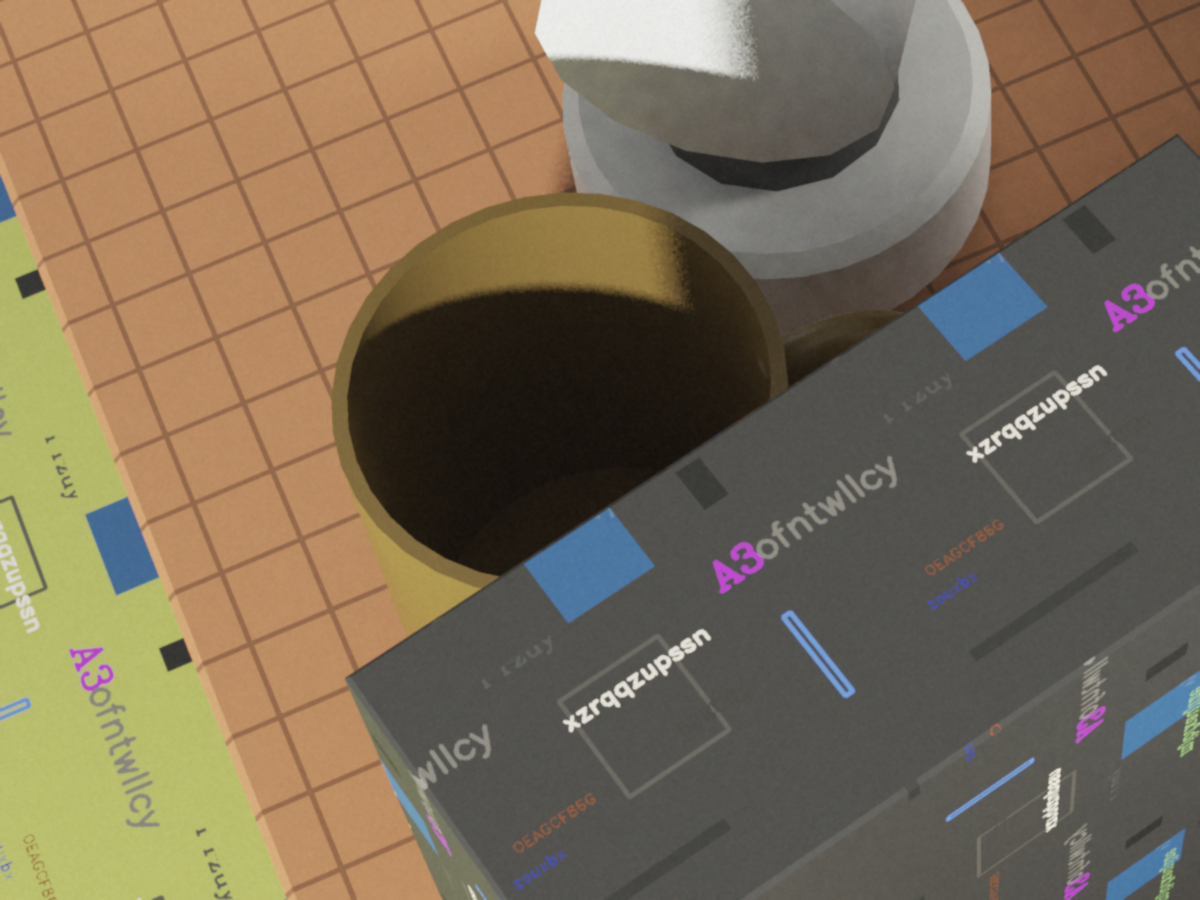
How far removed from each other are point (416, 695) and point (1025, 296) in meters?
0.108

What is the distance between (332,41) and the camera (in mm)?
771

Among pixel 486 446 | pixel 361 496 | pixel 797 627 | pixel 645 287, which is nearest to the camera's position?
pixel 797 627

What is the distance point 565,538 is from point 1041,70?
0.319 metres

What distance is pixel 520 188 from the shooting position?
0.746 metres

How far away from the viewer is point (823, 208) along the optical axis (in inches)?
27.32

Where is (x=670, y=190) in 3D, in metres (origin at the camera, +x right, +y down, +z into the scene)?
(0.015, -0.057, 0.700)

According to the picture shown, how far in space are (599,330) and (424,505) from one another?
53mm

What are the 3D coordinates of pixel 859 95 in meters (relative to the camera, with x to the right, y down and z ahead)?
(0.051, -0.070, 0.633)

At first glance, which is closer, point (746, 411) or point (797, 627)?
point (797, 627)

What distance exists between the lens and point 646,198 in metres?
0.700

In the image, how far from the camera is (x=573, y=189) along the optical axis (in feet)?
2.442

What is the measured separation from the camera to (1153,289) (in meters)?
0.472

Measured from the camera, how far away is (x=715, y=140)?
0.661m

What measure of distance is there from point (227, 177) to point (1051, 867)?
32.1 cm

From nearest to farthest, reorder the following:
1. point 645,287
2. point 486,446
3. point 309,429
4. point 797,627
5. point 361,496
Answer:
point 797,627, point 361,496, point 645,287, point 486,446, point 309,429

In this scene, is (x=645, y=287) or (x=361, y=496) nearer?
(x=361, y=496)

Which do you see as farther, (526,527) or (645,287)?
(526,527)

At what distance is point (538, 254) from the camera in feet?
2.044

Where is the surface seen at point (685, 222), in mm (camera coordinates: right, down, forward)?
(16, -43, 603)

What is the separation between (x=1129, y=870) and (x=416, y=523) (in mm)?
186

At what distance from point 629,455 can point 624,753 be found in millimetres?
256

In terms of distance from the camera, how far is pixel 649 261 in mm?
620
